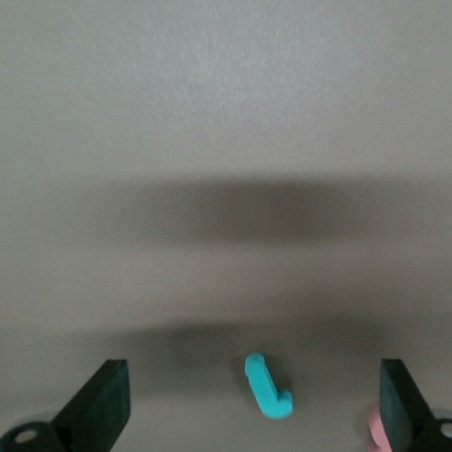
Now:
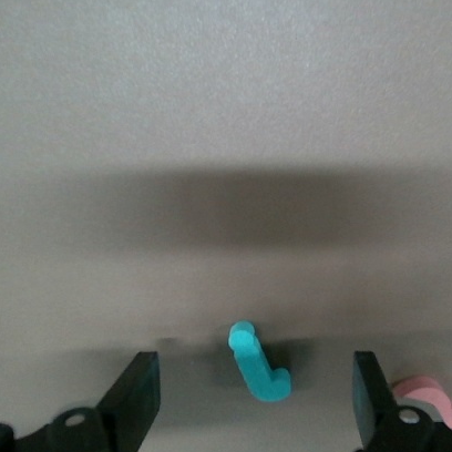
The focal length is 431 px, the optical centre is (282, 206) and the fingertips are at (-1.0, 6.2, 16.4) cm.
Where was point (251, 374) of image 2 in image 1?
[262, 395]
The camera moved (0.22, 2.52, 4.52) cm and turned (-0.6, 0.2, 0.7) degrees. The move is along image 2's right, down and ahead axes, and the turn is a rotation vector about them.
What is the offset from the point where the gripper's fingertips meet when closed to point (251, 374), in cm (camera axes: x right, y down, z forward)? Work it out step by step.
In image 1: (262, 395)
Lens distortion: small
With the camera's turn undone = (262, 395) rotated by (0.6, -0.2, -0.7) degrees = (263, 390)
Disparity in y = 390 − 374 = 16 px
Pixels from centre = 390 − 206 = 184 px
Depth = (focal length × move down − pixels from centre × move ahead) ÷ disparity = (431 × 2.52 − 184 × 4.52) ÷ 16 = (1086.12 − 831.68) ÷ 16 = 254.44 ÷ 16 = 15.9 cm
Right of the camera = (x − centre x) × depth ÷ focal length = (251 − 282) × 15.9 ÷ 431 = -1.1 cm
Down from the camera = (y − centre y) × depth ÷ focal length = (374 − 206) × 15.9 ÷ 431 = 6.2 cm
From the fingertips = (right, down, depth) − fingertips = (-1.1, 6.2, 15.9) − (-1.0, 6.2, 16.4) = (-0.1, 0.0, -0.5) cm
Would the fingertips close on that exact spot? yes
